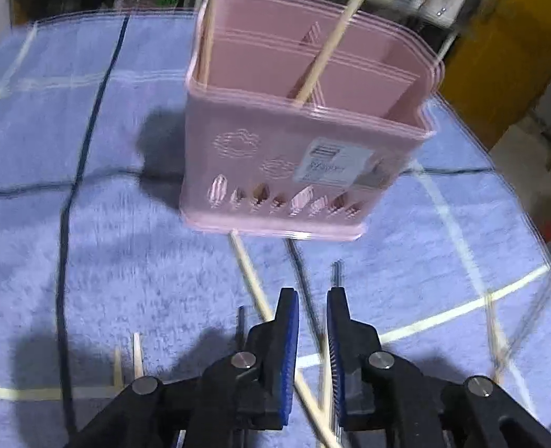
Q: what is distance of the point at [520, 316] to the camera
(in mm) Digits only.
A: 242
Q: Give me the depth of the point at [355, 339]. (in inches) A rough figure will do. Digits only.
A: 3
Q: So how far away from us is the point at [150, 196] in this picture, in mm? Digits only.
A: 228
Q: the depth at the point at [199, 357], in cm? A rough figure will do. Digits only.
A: 18
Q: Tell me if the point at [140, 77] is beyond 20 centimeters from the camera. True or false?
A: true
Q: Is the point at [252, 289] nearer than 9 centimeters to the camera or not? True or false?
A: false
